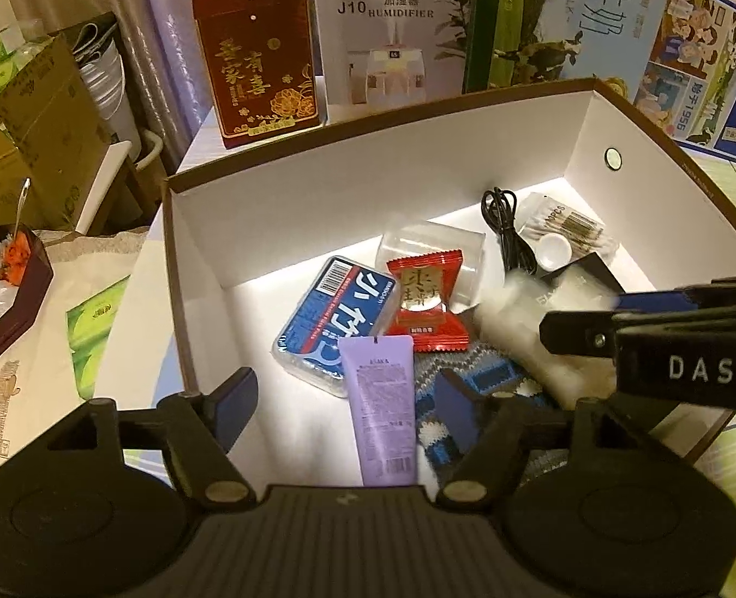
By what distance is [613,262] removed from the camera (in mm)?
305

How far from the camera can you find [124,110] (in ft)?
3.396

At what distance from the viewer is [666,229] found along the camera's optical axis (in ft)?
0.847

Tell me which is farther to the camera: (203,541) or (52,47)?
(52,47)

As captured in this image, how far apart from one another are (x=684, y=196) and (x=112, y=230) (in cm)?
127.7

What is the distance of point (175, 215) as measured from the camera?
208mm

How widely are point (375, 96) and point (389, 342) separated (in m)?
0.245

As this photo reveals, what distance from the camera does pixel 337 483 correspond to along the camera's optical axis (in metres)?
0.228

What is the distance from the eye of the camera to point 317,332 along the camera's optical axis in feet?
0.800

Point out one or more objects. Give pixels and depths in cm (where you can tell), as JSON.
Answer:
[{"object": "table", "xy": [19, 378], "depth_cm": 53.3}, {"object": "red sachet", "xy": [428, 307], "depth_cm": 24.2}, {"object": "blue pack", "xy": [327, 323], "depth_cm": 24.7}, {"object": "box", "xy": [466, 111], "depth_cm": 24.6}, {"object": "clear cup", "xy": [468, 264]}, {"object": "purple tube", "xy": [384, 411], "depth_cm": 21.6}]

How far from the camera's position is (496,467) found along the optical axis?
69 mm

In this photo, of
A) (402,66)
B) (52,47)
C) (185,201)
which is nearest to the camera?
(185,201)

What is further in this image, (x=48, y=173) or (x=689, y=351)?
(x=48, y=173)

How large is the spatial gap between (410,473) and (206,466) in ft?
0.522

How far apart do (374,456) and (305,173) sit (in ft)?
0.556

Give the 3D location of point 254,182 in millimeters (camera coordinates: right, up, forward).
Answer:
(-67, 69, 229)

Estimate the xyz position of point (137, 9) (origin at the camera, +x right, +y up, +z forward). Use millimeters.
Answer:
(-710, 895, 873)

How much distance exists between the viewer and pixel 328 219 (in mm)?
280
